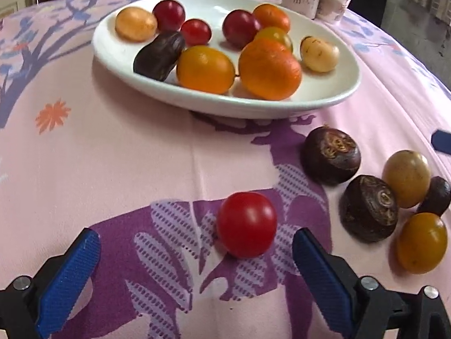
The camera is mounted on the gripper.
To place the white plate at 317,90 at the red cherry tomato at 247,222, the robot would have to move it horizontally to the left in the image.
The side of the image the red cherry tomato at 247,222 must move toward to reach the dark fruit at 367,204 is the right.
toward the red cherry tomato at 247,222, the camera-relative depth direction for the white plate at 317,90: closer
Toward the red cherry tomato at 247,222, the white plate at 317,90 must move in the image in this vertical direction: down.
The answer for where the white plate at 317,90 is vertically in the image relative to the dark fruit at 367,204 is up.
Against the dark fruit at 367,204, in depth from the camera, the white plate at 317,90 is farther.
